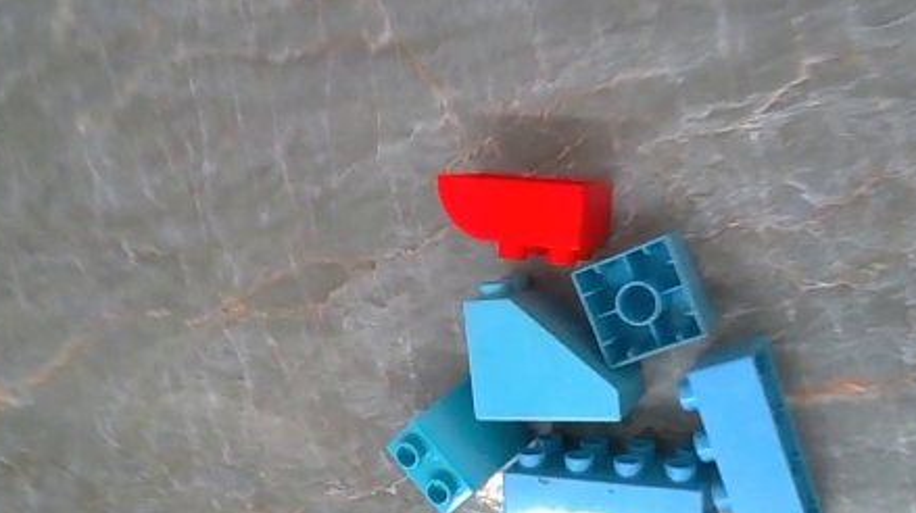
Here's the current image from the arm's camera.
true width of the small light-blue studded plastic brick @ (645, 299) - 3.5 centimeters
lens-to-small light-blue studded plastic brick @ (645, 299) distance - 25.0 centimeters
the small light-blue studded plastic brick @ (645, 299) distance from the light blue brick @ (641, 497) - 6.0 centimeters
